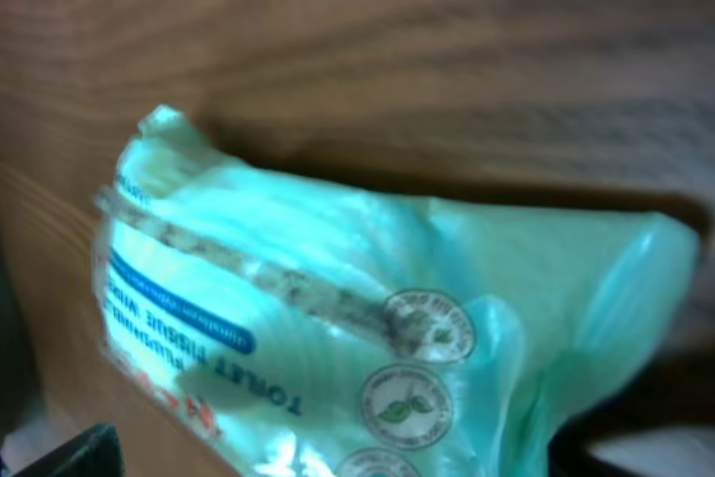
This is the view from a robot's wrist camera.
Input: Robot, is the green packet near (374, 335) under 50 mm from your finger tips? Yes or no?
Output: yes
